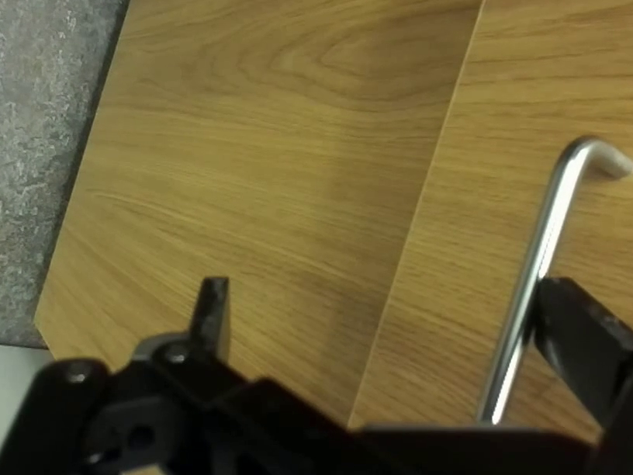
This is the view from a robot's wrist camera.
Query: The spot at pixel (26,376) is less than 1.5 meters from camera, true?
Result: Yep.
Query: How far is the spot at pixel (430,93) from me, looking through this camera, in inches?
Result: Approximately 10.6 inches.
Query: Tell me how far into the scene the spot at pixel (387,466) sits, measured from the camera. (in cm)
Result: Estimated at 7.8 centimeters.
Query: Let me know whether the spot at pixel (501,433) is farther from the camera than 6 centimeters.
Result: Yep.
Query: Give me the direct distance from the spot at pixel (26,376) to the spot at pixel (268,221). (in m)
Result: approx 0.549 meters
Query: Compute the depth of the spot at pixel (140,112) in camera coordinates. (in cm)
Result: It's roughly 58.2 centimeters from the lens.
